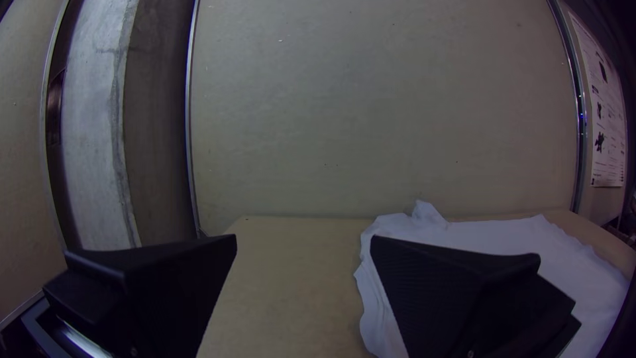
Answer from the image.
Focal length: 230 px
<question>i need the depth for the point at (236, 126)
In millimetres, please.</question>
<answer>Estimated at 575 mm.</answer>
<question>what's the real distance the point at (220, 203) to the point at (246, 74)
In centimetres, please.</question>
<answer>Looks like 36.4 cm.</answer>
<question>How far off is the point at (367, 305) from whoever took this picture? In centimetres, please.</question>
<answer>Close to 24.0 cm.</answer>
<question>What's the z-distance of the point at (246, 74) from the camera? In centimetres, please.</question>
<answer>Around 54.4 cm.</answer>
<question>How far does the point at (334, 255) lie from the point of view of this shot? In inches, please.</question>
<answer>Approximately 14.9 in.</answer>
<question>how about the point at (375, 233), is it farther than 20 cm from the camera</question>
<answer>Yes.</answer>
